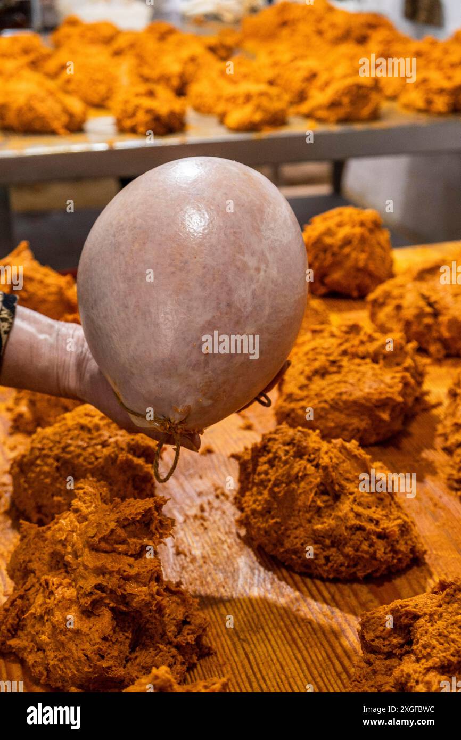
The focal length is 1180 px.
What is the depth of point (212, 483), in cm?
123.1
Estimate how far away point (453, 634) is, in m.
0.931
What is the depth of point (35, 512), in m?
1.164
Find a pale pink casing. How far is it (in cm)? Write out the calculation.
Position in the image: (192, 288)
Endpoints: (163, 417), (221, 159)
Apparent size = √((221 - 163)² + (417 - 159)²) = 264 px
Real size ≈ 21.0 cm
Depth = focal length × real size / apparent size = 1180 × 21.0 / 264 = 93.9 cm
